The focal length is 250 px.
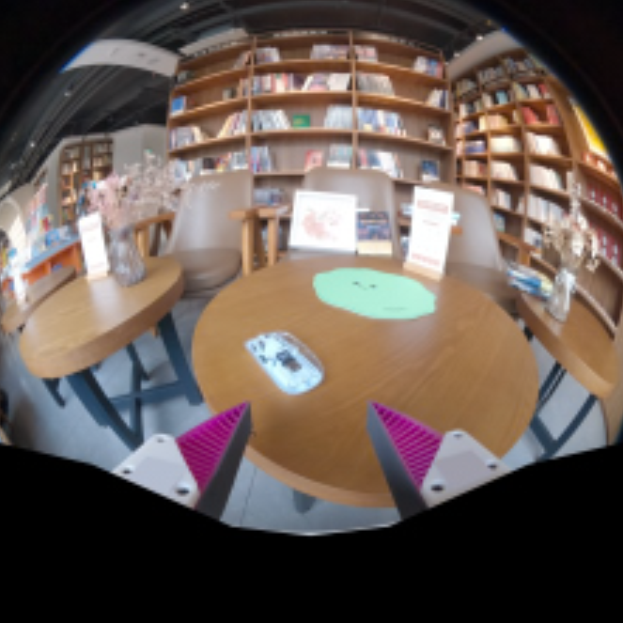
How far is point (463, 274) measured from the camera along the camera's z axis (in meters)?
0.901

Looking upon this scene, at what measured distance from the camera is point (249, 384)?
26.3 centimetres

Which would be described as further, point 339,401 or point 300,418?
point 339,401

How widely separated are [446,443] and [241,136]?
7.569 ft

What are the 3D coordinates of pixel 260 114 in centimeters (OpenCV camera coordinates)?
(-42.9, -167.8, 155.0)

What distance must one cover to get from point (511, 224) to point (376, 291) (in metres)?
3.106

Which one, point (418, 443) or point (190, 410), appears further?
point (190, 410)

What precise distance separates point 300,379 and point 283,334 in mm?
82

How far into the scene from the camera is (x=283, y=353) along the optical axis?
0.284m

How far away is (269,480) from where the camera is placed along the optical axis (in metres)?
0.591

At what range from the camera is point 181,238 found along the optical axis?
1.160 meters

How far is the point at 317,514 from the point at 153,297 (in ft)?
2.246

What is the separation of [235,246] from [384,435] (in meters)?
1.210

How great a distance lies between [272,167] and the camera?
6.108 feet

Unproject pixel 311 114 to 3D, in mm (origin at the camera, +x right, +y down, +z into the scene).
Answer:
(2, -1815, 1720)

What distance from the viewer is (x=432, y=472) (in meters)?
0.071

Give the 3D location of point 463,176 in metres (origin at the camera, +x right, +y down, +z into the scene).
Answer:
(2.353, -2.090, 2.818)

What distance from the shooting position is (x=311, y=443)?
19.9 cm

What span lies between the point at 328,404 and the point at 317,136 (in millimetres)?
2246

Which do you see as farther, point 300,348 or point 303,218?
point 303,218

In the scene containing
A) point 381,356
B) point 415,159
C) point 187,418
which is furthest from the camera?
point 415,159

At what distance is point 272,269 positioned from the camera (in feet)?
1.914

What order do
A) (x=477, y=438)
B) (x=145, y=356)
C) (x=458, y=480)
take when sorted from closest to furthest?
(x=458, y=480) < (x=477, y=438) < (x=145, y=356)
